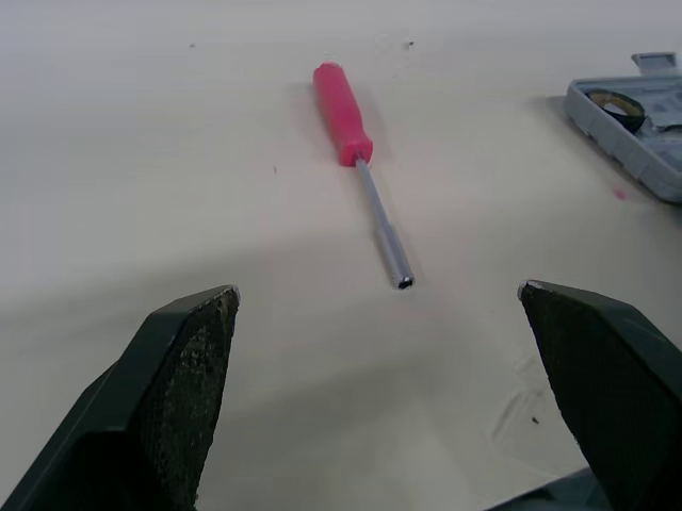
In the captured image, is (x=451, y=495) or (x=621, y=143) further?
(x=621, y=143)

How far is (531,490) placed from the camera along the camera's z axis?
0.465ft

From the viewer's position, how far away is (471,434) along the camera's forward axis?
5.83 inches

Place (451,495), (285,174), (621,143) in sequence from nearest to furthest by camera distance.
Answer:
1. (451,495)
2. (285,174)
3. (621,143)

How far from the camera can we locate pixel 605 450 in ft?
0.239

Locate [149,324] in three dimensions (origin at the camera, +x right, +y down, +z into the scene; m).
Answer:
(-0.033, 0.011, 0.071)

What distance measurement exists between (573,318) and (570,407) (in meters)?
0.018

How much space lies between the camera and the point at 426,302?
0.179 metres

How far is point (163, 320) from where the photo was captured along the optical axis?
0.072m

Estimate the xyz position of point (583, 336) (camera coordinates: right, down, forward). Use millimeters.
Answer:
(45, 15, 79)

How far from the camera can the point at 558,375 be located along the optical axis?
0.088 m

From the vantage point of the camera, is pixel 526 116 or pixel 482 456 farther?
pixel 526 116

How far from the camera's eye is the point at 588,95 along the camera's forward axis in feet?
0.974

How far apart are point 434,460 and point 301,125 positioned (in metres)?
0.195

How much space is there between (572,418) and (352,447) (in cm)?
7.6

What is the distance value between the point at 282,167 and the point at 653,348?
19.2 centimetres

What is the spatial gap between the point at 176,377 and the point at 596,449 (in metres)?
0.075

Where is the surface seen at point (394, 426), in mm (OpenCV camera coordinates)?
(17, 58, 146)

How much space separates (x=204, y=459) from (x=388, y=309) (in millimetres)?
109

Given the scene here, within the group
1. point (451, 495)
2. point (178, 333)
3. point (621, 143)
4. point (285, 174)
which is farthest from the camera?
point (621, 143)

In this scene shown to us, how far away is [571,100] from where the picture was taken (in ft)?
0.969

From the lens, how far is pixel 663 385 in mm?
60

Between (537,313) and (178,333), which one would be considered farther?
(537,313)
